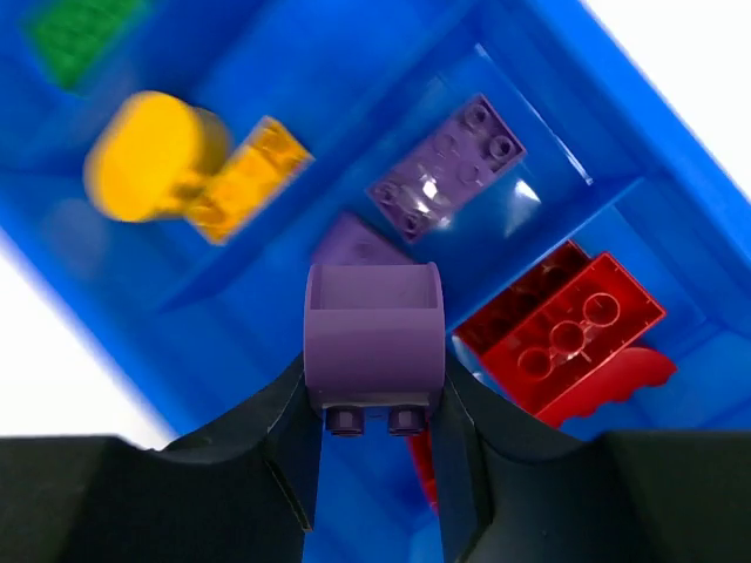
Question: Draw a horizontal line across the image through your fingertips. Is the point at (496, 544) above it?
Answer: No.

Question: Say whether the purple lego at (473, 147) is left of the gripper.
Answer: No.

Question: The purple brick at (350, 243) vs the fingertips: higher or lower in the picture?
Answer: Higher.

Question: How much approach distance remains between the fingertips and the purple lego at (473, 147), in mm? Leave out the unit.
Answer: 88

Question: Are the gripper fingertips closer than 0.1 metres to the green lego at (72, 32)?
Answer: No.

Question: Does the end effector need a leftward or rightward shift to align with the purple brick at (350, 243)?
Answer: left

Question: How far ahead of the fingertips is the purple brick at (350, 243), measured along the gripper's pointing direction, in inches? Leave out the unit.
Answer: 2.8

